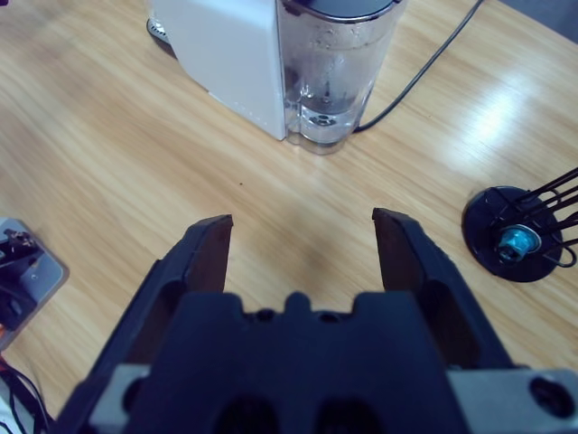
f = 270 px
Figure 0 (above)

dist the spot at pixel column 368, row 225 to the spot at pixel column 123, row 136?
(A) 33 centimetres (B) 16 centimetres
A

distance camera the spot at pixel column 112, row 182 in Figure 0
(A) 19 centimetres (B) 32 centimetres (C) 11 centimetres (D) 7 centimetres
B

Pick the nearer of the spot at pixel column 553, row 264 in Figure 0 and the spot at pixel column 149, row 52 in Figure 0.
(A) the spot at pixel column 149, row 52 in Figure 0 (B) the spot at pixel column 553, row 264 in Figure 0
B

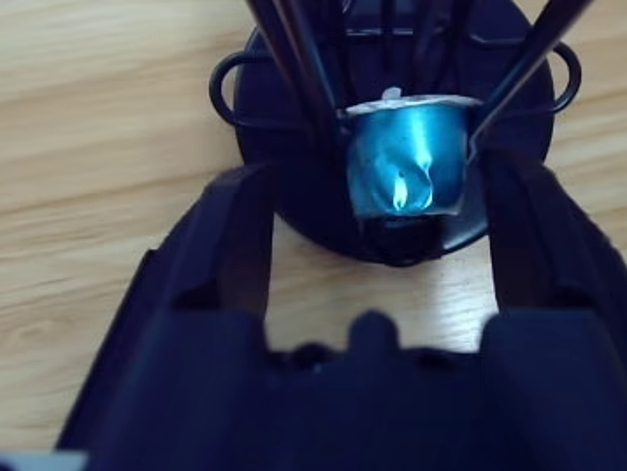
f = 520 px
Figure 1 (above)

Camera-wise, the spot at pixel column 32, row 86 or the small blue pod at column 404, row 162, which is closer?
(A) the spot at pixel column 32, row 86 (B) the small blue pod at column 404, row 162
B

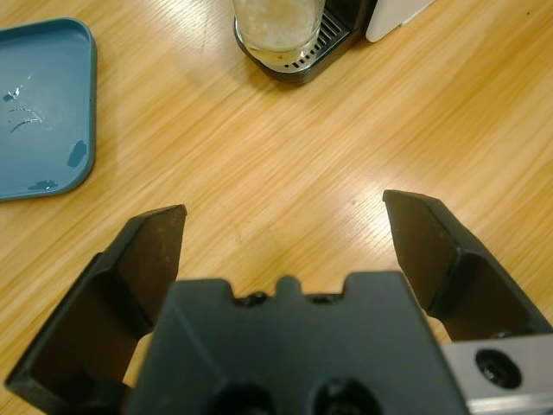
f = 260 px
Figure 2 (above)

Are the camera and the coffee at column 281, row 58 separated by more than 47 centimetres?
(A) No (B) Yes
A

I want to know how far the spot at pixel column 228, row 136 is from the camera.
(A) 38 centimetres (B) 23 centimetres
B

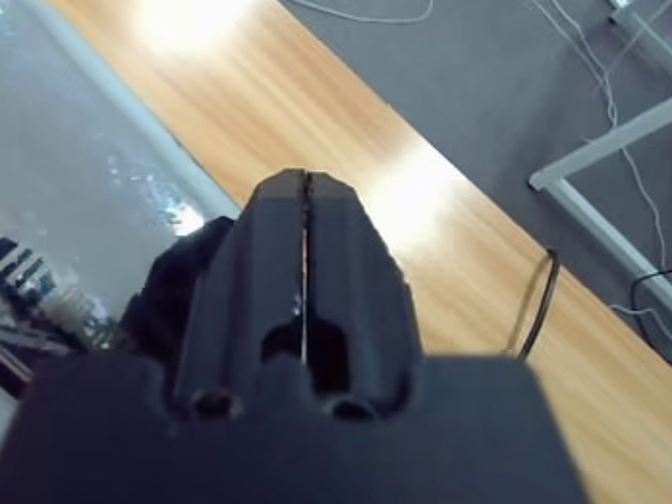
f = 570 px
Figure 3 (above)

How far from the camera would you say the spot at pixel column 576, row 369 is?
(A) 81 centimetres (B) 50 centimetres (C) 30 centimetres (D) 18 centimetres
B

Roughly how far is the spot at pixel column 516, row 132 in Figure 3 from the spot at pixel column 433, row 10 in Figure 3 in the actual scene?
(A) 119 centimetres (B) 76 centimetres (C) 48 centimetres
C

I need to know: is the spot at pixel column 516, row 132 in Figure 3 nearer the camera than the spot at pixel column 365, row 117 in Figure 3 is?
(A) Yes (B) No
B

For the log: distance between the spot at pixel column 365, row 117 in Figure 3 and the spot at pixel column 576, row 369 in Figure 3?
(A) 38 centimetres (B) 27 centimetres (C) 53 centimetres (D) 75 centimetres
B

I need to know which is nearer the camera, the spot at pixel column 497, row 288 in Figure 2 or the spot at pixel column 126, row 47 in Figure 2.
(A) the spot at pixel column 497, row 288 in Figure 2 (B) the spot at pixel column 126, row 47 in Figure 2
A

